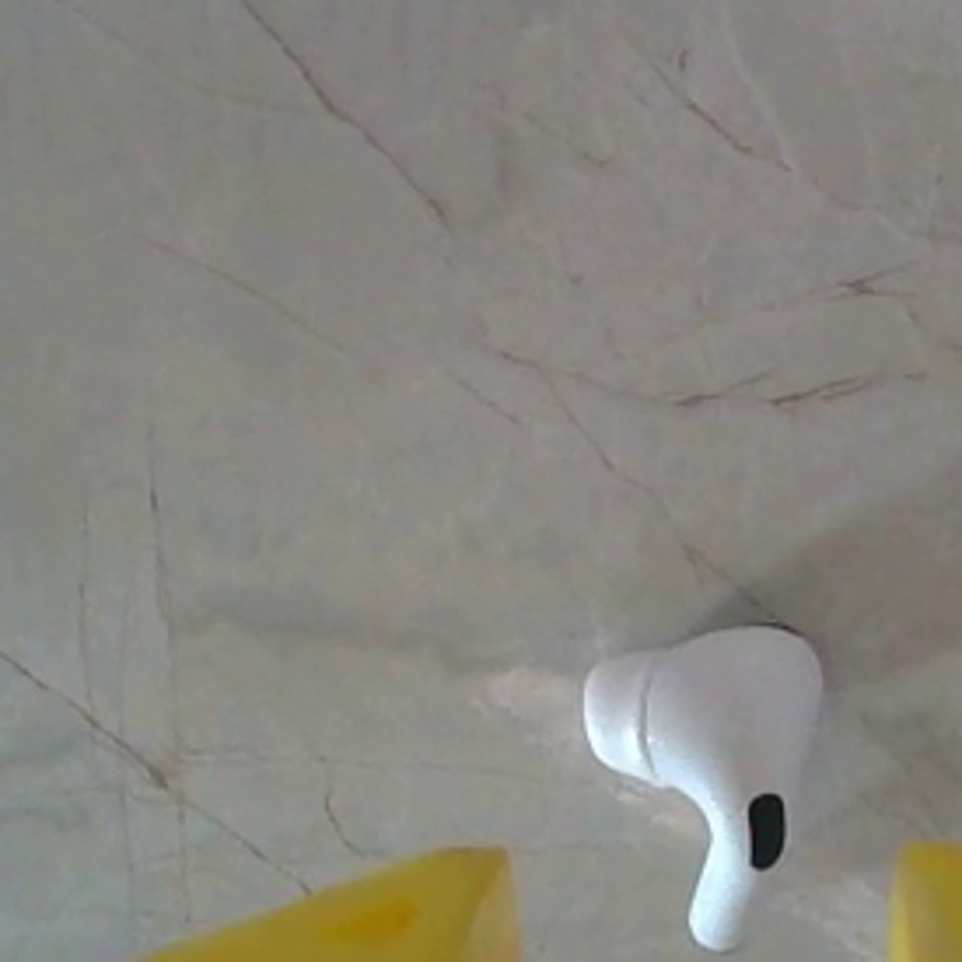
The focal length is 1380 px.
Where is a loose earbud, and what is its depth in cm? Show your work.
Location: (701, 729)
Edges: (688, 641), (751, 892)
Span in the image = √((751 - 688)² + (892 - 641)²) = 259 px
True span ≈ 2.3 cm
Distance = focal length × true span / span in the image = 1380 × 2.3 / 259 = 12.3 cm
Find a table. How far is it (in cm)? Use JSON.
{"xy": [627, 82], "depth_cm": 12.0}
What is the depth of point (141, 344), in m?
0.135
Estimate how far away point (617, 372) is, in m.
0.125
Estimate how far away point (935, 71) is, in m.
0.115
